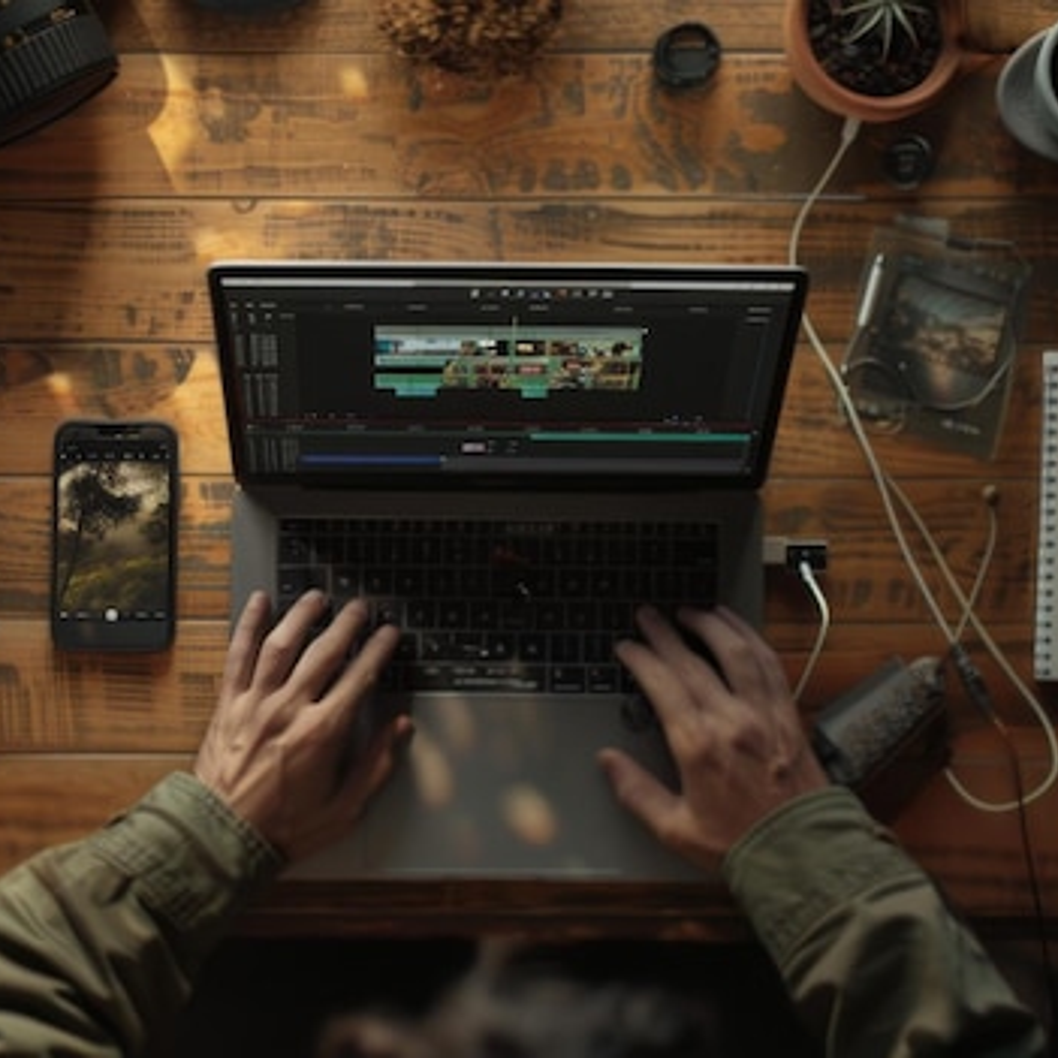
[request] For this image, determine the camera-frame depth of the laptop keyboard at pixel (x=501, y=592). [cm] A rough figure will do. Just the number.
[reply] 137
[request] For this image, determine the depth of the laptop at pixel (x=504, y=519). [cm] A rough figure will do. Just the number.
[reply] 136
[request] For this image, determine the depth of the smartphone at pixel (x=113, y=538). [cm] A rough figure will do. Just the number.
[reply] 140
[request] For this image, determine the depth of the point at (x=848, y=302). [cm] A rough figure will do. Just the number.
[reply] 143
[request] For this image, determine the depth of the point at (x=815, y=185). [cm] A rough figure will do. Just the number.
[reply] 143
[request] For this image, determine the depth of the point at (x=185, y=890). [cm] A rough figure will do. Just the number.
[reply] 130
